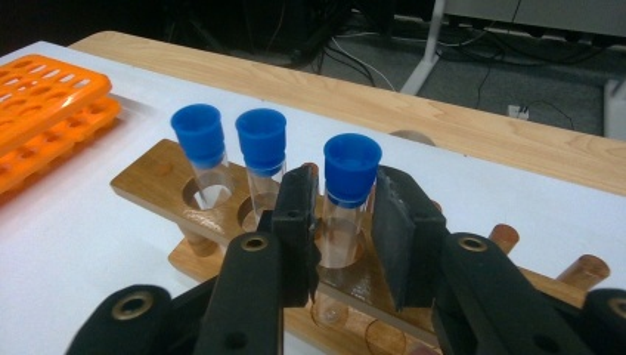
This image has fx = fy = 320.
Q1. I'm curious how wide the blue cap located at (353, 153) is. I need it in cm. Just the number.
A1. 1.2

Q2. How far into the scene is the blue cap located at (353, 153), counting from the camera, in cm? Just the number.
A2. 7.9

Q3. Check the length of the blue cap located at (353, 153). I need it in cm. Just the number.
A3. 1.8

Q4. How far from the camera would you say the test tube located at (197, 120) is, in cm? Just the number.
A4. 11.0

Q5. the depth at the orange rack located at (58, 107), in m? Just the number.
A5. 0.262

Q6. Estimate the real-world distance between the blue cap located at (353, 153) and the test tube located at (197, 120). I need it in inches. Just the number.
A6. 2.4

